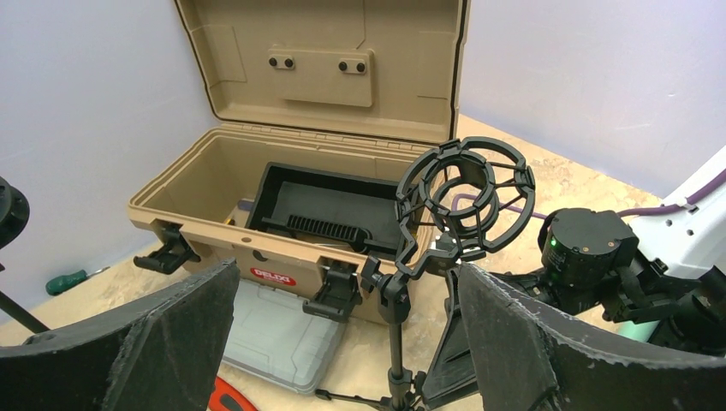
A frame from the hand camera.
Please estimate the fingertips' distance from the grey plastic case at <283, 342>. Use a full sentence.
The grey plastic case at <283, 342> lies roughly 40.0 centimeters from the fingertips.

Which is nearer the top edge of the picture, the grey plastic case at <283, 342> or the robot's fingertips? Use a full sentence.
The robot's fingertips are nearer the top of the picture than the grey plastic case at <283, 342>.

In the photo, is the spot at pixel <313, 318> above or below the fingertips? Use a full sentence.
The spot at pixel <313, 318> appears below the fingertips in the photo.

